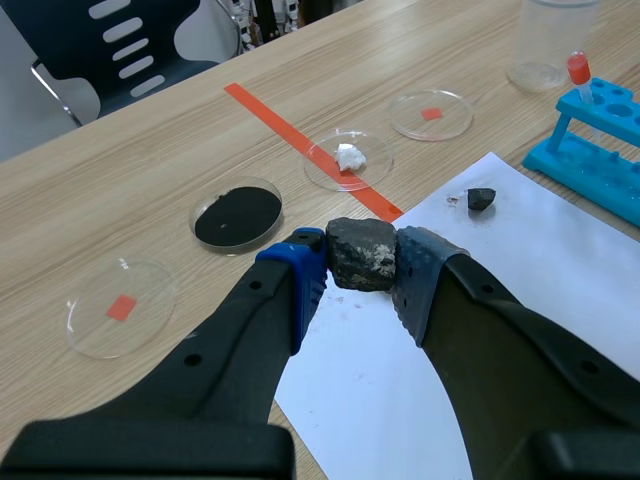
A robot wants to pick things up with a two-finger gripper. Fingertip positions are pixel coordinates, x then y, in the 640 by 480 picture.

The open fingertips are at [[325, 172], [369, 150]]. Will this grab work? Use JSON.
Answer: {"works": true}

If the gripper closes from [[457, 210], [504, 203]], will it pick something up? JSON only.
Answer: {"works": true}

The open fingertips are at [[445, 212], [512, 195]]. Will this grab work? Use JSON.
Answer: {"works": true}

